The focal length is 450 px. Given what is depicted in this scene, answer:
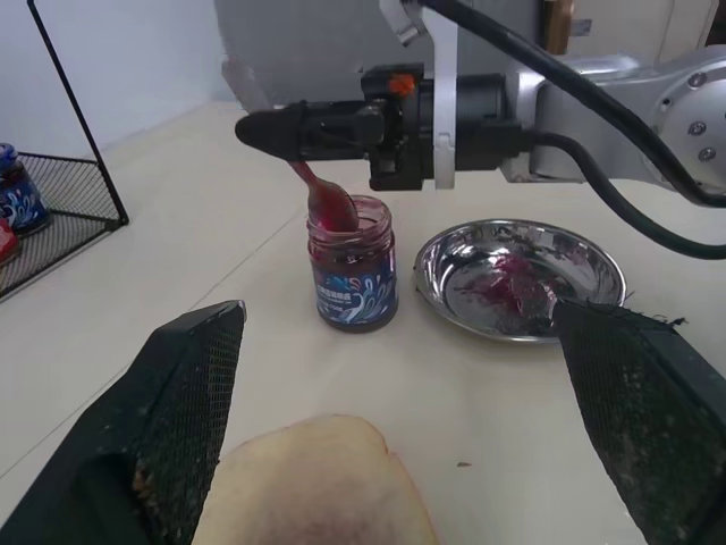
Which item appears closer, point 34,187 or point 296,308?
point 296,308

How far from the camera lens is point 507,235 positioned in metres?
0.359

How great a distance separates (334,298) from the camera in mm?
291

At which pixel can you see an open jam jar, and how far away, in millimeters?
[351,273], 276 millimeters

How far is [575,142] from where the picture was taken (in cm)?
19.2

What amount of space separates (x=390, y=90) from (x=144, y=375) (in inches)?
6.85

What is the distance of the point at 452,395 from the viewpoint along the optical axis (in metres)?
0.260

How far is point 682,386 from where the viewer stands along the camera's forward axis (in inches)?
2.47

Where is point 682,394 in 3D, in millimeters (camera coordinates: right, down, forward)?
(45, 17, 62)

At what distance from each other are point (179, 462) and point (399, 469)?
16.7 centimetres

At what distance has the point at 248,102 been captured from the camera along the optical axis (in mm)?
235

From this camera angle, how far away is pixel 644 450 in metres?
0.069

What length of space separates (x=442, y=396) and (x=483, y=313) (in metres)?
0.074

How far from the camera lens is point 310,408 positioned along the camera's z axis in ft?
0.858

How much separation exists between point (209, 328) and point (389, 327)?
0.775ft

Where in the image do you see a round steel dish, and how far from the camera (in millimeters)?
(589, 256), 322 millimeters

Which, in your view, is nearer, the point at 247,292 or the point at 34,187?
the point at 247,292

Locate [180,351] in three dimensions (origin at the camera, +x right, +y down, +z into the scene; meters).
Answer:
(-0.029, 0.012, 0.070)
